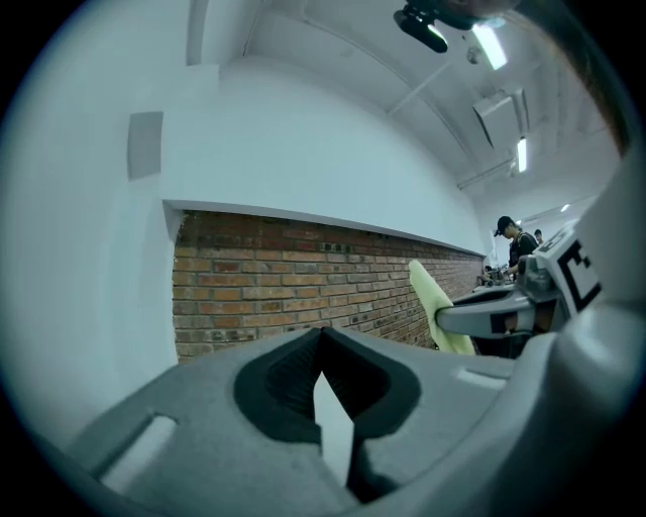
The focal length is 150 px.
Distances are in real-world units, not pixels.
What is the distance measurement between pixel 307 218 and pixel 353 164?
48.7cm

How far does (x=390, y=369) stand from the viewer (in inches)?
2.13

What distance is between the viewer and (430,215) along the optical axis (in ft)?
4.088

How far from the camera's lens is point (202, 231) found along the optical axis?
55.7cm

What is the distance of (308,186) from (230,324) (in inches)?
27.17

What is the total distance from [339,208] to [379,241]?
18.38 inches

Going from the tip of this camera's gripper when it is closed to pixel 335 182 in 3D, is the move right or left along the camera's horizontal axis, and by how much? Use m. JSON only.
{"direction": "right", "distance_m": 0.065}

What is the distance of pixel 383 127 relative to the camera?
1194mm

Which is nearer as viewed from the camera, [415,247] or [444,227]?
[415,247]

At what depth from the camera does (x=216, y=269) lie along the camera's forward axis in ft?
1.847

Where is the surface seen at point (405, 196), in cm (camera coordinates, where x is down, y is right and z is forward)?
(-46.2, 65.6, 106.2)

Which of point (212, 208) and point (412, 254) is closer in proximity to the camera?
point (212, 208)

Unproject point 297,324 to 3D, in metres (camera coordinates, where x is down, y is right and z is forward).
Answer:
(0.325, -0.113, 0.672)

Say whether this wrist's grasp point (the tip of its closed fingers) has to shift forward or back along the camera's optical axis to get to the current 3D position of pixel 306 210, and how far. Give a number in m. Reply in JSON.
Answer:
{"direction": "forward", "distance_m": 0.525}

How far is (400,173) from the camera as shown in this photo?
1106mm

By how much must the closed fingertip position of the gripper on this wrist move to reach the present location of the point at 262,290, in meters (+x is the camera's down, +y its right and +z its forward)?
(0.100, -0.265, 0.526)

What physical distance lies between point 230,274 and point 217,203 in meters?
0.290

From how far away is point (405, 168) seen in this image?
1183mm

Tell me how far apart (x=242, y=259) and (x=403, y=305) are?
3.625 feet

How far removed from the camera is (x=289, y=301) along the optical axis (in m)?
0.679

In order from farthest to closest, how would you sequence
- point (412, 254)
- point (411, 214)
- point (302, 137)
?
1. point (412, 254)
2. point (411, 214)
3. point (302, 137)

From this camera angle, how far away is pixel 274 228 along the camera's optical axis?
0.709 m

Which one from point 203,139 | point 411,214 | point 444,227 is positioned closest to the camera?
point 203,139

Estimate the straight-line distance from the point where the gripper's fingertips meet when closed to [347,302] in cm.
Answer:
75.2

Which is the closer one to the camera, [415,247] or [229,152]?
[229,152]

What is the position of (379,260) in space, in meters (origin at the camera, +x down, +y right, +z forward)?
(0.032, 0.392, 1.000)

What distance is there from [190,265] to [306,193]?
0.585m
